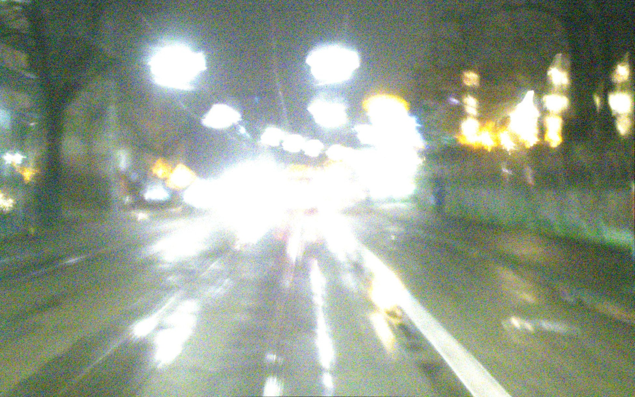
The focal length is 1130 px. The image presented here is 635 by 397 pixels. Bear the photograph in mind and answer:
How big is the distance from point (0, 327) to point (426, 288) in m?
6.60

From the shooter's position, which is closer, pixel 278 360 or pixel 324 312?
pixel 278 360

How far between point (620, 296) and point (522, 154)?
20038 mm

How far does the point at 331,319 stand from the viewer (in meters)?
12.6

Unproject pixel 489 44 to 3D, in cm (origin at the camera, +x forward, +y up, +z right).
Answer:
(5627, 738, 866)

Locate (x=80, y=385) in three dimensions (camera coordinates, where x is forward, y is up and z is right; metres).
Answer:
(8.43, -1.42, -1.75)

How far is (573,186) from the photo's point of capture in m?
27.3

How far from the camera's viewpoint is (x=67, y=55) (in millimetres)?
43126

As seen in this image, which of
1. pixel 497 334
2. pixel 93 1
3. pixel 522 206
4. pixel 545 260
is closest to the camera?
pixel 497 334

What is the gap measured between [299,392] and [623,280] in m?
9.47

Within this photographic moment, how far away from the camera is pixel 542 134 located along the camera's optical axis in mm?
30936

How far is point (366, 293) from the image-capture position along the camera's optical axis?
51.7 ft

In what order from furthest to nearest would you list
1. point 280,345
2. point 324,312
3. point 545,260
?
point 545,260
point 324,312
point 280,345

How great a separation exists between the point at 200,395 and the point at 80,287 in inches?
364

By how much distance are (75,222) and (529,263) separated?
85.9 ft

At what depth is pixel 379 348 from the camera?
34.3 feet

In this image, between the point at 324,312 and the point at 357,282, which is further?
the point at 357,282

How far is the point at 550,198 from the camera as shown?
30364mm

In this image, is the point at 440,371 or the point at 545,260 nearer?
the point at 440,371

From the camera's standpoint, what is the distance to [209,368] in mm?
9266

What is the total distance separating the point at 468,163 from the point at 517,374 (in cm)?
3812

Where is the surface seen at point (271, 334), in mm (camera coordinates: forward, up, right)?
(11314, -1392, -443)

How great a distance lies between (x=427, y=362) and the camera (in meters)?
9.62
